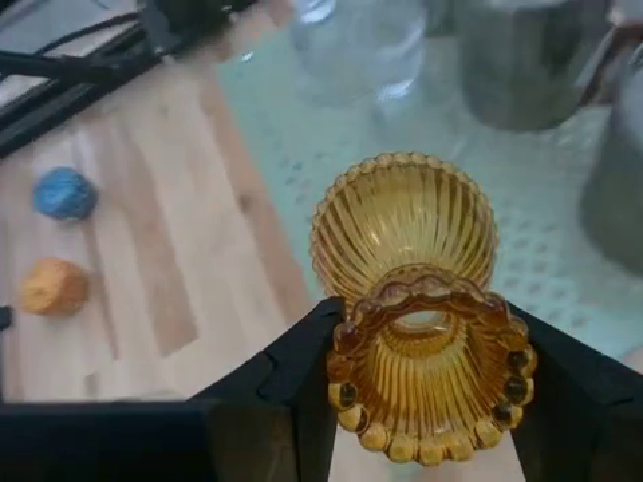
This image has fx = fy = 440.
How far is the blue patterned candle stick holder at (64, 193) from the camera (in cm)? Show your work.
Physical span: about 6.0 cm
Edges: (54, 217), (76, 172)
Apparent span = sqrt((76 - 54)^2 + (217 - 172)^2) = 50 px
Depth = focal length * physical span / apparent span = 440 * 6.0 / 50 = 52.8 cm
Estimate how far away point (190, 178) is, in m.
0.517
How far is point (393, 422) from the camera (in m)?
0.080
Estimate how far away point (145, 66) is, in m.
0.596
